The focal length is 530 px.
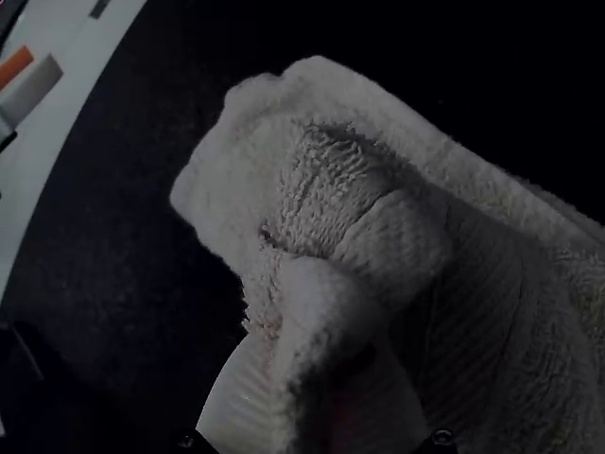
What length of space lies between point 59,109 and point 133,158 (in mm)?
251

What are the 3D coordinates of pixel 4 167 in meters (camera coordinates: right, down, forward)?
(-0.424, -0.096, 0.601)

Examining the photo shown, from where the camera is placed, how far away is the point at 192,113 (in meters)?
0.304

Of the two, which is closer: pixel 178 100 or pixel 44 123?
pixel 178 100

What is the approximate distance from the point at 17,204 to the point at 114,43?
221 millimetres

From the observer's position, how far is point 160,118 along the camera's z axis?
0.326 meters

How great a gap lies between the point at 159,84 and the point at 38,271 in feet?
0.647

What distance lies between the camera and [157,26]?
36.9 cm

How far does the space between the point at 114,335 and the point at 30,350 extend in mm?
114

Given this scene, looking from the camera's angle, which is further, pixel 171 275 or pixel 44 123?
pixel 44 123

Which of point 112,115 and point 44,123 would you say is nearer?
point 112,115

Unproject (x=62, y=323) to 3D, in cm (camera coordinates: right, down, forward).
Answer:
(-18.6, 6.6, 34.8)

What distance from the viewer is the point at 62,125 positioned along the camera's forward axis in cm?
47.9

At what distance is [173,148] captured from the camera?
1.005 ft

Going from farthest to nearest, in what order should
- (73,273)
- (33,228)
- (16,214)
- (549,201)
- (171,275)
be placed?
(16,214)
(33,228)
(73,273)
(171,275)
(549,201)

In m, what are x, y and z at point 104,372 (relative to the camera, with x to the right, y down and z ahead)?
(-0.131, 0.087, 0.301)

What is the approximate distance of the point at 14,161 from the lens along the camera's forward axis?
57.1 centimetres

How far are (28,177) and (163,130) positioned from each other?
0.973ft

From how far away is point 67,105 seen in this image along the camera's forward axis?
19.24 inches

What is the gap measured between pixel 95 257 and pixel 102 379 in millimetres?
86

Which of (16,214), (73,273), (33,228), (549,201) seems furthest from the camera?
(16,214)

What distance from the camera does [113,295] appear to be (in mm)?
311

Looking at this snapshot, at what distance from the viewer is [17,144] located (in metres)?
0.582
